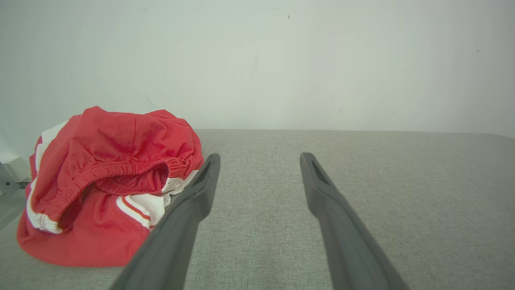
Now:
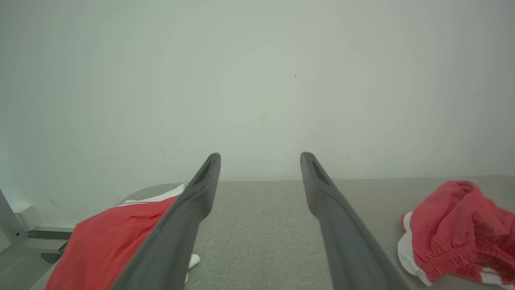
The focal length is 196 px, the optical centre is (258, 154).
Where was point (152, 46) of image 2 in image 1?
out of view
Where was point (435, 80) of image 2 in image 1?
[438, 28]
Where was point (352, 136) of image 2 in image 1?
[346, 87]
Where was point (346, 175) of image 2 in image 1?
[337, 129]
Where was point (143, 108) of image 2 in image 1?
[125, 50]
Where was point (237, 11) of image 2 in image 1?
out of view
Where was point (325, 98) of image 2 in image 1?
[321, 42]
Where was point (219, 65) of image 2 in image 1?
[207, 0]
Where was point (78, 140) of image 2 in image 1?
[59, 87]
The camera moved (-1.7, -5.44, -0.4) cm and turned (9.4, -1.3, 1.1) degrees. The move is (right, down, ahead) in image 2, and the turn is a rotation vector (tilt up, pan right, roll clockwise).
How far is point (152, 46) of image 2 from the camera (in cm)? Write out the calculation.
Match in image 1: out of view, so can't triangulate
Estimated depth ≈ 53.3 cm
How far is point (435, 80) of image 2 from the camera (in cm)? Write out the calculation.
Match in image 1: (438, 28)
Lens distortion: too large to triangulate
Estimated depth ≈ 56.1 cm
